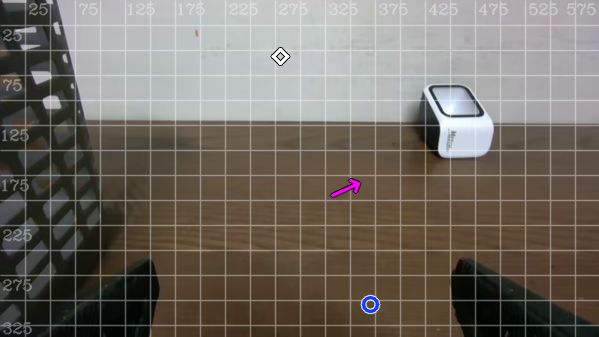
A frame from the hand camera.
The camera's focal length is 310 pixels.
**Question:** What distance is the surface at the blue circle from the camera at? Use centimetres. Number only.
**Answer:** 27.2

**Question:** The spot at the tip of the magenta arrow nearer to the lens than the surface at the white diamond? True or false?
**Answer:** True.

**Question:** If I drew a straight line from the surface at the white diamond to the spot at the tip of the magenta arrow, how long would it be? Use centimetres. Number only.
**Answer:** 29.5

